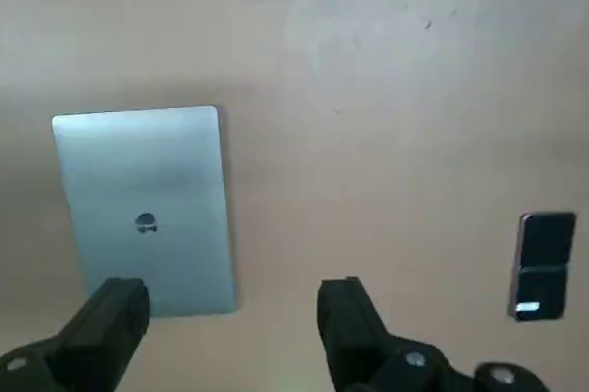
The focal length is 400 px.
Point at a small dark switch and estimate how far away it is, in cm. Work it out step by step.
Pixel: (545, 232)
Edges: (515, 263), (567, 269)
Size in the image = sqrt((567 - 515)^2 + (269 - 263)^2) = 52 px
Real size: about 7.7 cm
Depth = focal length * real size / size in the image = 400 * 7.7 / 52 = 59.2 cm
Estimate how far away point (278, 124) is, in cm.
51.8
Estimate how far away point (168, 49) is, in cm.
49.5
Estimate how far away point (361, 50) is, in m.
0.497
